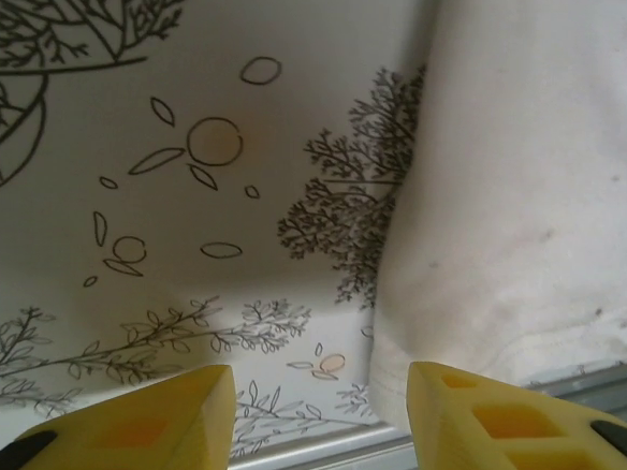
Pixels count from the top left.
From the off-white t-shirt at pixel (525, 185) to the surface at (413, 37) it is 0.048m.
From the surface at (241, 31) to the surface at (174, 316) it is 0.058m.
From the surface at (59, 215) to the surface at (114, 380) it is 0.044m.
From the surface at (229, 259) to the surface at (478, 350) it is 0.078m.
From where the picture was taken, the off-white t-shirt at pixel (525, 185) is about 0.097m away.
